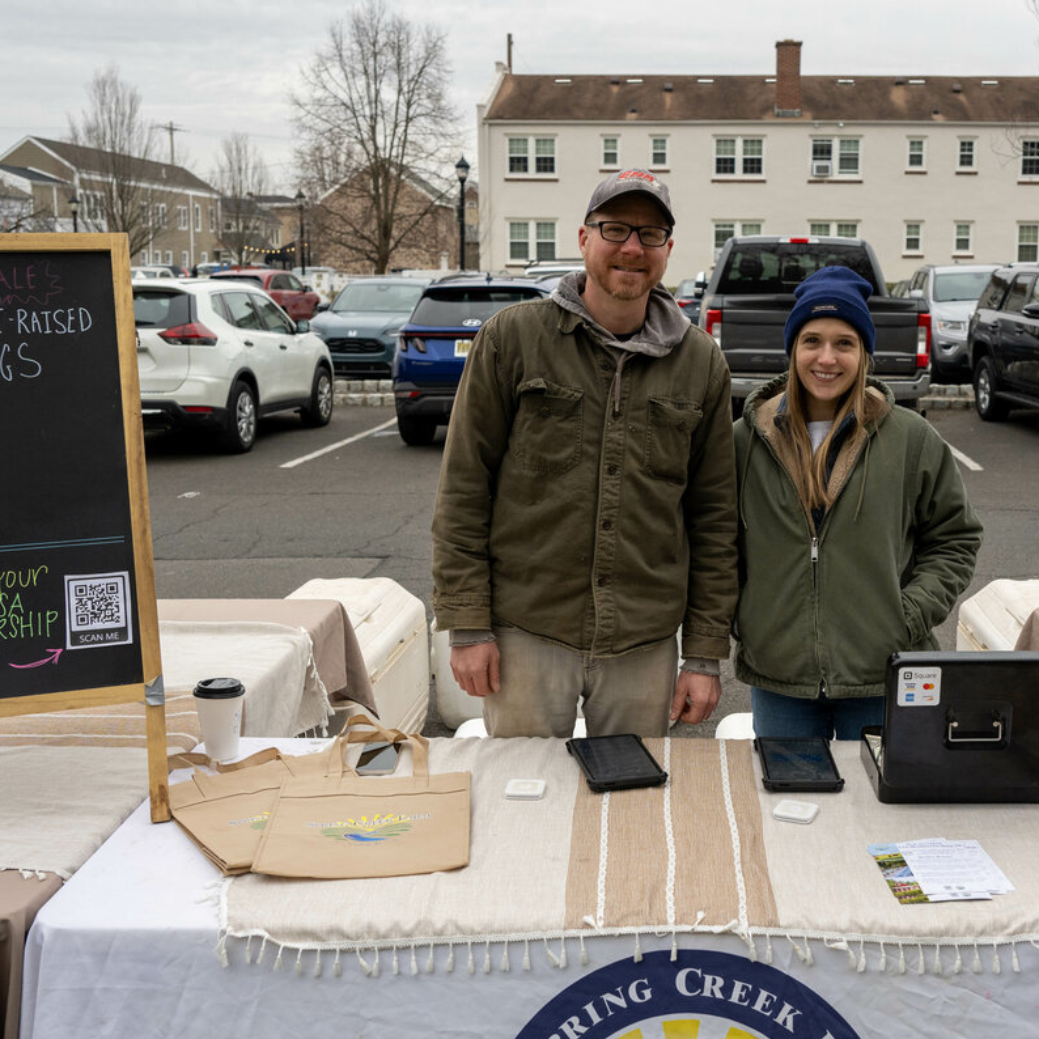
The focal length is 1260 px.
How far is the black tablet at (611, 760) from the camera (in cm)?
267.8
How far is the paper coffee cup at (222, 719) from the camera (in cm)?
282.0
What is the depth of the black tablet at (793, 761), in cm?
269.5
